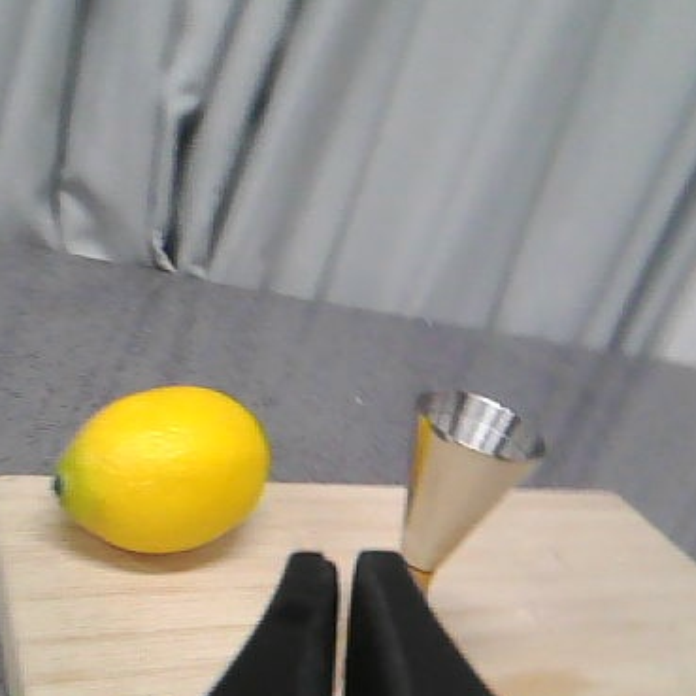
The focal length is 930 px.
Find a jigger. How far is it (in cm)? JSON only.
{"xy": [453, 442], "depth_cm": 29.6}
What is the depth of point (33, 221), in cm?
68.5
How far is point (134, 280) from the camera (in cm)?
70.4
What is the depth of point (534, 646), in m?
0.410
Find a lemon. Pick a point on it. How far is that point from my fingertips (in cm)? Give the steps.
Where the fingertips would meet: pixel (344, 616), depth ≈ 11.6 cm
Lemon: pixel (165, 470), depth ≈ 34.8 cm
Forward = object depth − fingertip depth = 34.8 − 11.6 = 23.2 cm
Right of the fingertips ≈ -6.8 cm
Down from the fingertips ≈ 1.1 cm
Distance = √(forward² + right² + down²) = √(23.2² + (-6.8)² + 1.1²) = 24.2 cm
